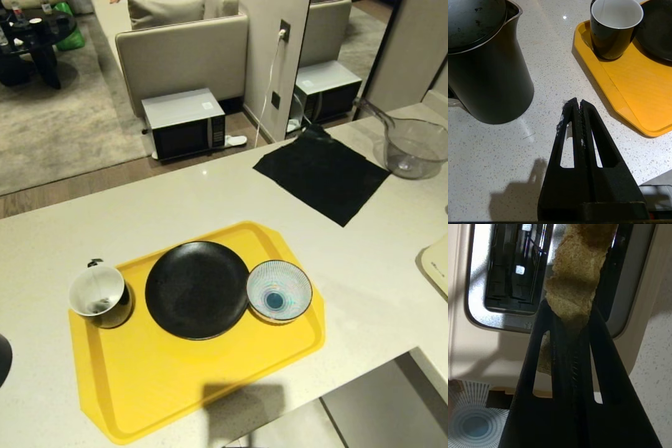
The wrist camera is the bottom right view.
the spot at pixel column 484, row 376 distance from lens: 18.7 cm
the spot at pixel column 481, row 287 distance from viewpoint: 16.3 cm
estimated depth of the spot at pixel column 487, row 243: 15.4 cm
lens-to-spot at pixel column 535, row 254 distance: 16.2 cm
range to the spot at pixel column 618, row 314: 18.6 cm
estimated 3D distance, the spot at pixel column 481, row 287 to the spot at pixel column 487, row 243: 2.3 cm
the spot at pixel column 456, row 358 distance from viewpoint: 17.7 cm
